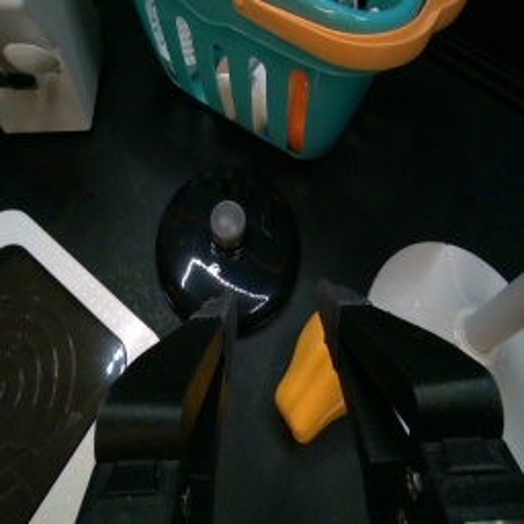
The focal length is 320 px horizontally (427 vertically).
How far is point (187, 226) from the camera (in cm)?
25.5
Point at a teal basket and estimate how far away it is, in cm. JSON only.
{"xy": [246, 72], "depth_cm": 24.1}
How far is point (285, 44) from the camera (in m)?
0.19
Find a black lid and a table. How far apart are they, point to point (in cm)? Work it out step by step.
Black lid: pixel (230, 246), depth ≈ 24.2 cm
Table: pixel (82, 175), depth ≈ 28.8 cm
Offset across the image ≈ 14.7 cm
Depth offset = 28.8 − 24.2 = 4.6 cm
Total distance = √(offset across the image² + depth offset²) = √(14.7² + 4.6²) = 15.4 cm
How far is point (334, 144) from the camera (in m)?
0.29
